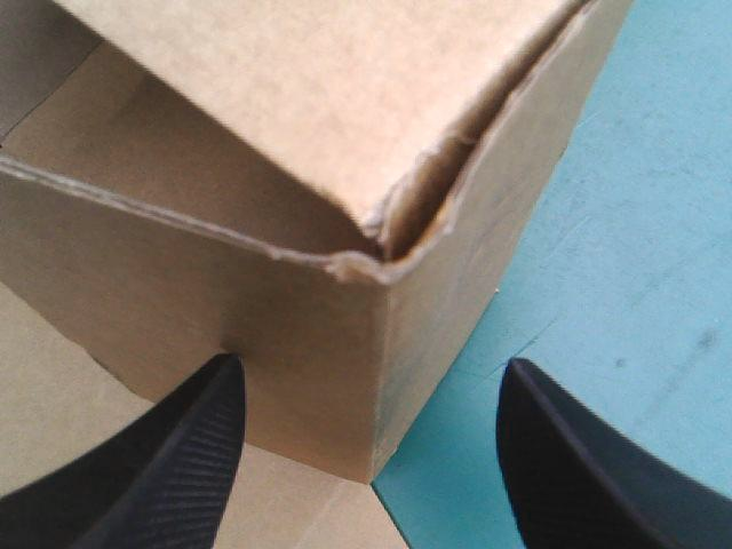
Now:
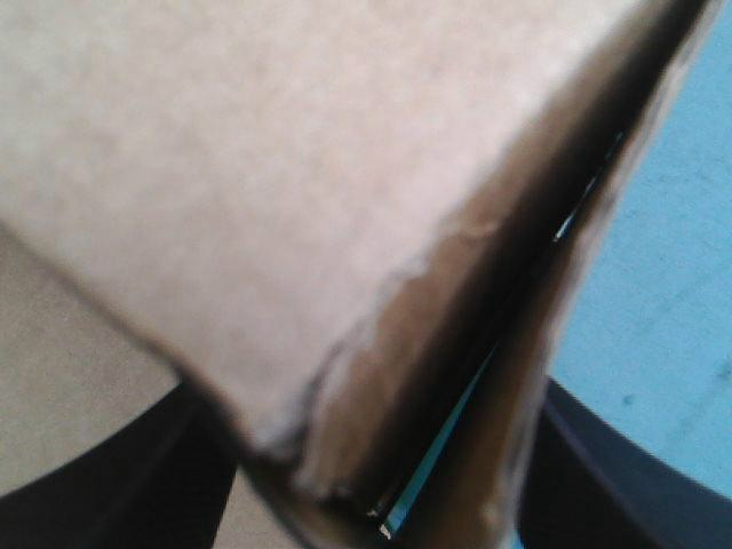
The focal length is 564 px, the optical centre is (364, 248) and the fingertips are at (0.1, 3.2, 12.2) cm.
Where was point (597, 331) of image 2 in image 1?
[594, 303]
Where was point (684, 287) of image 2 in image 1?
[670, 266]
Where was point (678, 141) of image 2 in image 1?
[665, 140]
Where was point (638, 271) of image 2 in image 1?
[630, 253]
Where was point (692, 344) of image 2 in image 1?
[676, 315]
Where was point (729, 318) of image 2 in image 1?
[708, 293]
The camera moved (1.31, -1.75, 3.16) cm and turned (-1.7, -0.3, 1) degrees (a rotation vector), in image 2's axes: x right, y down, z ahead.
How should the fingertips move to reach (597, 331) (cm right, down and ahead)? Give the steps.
In image 1: (594, 303)
Lens distortion: small
With the camera's turn undone = (594, 303) rotated by (1.7, 0.3, -1) degrees = (598, 282)
Disparity in y = 282 − 331 = -49 px
Pixels from centre = 282 − 248 = 34 px
Depth = (focal length × move down − pixels from centre × move ahead) / disparity = (564 × (-1.75) − 34 × 3.16) / (-49) = (-987 − 107.44) / (-49) = -1094.44 / (-49) = 22.3 cm
Right of the camera = (x − centre x) × depth / focal length = (597 − 364) × 22.3 / 564 = 9.2 cm
Down from the camera = (y − centre y) × depth / focal length = (331 − 248) × 22.3 / 564 = 3.3 cm
From the fingertips = (right, down, depth) − fingertips = (9.2, 3.3, 22.3) − (0.1, 3.2, 12.2) = (9.1, 0.1, 10.1) cm
If I closed now, would that point be between the fingertips? no
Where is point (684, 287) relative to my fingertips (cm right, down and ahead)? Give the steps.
In image 1: (670, 266)
Lens distortion: small
With the camera's turn undone = (670, 266) rotated by (1.7, 0.3, -1) degrees = (674, 244)
Disparity in y = 244 − 287 = -43 px
Pixels from centre = 244 − 248 = -4 px
Depth = (focal length × move down − pixels from centre × move ahead) / disparity = (564 × (-1.75) − (-4) × 3.16) / (-43) = (-987 − (-12.64)) / (-43) = -974.36 / (-43) = 22.7 cm
Right of the camera ≈ 12.7 cm
Down from the camera ≈ 1.6 cm
From the fingertips = (right, down, depth) − fingertips = (12.7, 1.6, 22.7) − (0.1, 3.2, 12.2) = (12.6, -1.6, 10.5) cm
If I closed now, would that point be between the fingertips? no
